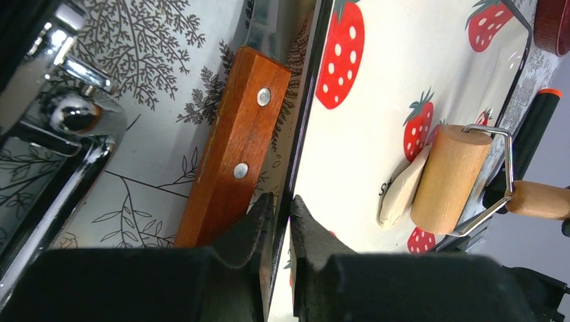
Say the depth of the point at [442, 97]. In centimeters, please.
25.6
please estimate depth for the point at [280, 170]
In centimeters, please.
13.9
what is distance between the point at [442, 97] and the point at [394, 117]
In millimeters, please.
79
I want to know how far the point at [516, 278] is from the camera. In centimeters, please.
40.3
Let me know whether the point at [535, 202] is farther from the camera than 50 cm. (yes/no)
No.
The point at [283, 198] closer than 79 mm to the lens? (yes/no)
No.
